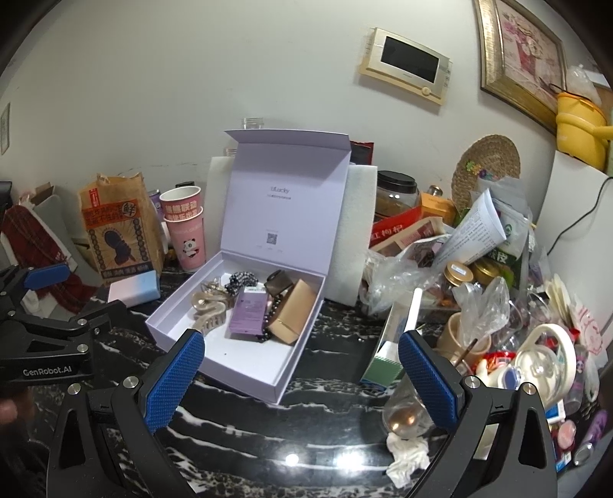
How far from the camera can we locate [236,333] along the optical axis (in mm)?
366

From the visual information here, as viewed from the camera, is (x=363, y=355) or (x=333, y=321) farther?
(x=333, y=321)

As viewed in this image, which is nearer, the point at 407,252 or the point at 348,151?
the point at 407,252

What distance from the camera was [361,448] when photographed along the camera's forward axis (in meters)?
0.22

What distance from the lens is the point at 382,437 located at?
23.1 cm

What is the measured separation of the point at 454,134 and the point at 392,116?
0.20 m

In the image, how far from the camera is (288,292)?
39.7cm

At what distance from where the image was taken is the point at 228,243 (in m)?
0.46

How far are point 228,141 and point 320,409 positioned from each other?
65.4cm

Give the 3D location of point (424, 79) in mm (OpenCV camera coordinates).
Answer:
(315, -467, 410)

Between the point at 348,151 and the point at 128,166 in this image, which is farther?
the point at 128,166

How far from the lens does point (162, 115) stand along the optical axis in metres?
0.53

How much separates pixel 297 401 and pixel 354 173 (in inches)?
14.11

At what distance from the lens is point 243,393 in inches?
11.10

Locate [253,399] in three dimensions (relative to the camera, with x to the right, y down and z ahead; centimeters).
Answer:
(-6.6, 18.7, 27.6)

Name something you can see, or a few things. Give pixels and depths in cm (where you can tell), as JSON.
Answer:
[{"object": "gold box", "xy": [293, 312], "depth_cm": 35.3}, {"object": "glass", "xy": [406, 410]}, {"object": "purple carton", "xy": [249, 310], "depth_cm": 36.1}, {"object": "lilac gift box", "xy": [169, 310], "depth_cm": 34.5}, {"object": "pastel power bank", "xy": [134, 289], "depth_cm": 38.4}]

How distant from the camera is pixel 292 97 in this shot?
1.642ft

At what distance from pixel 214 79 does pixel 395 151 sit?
0.54 m
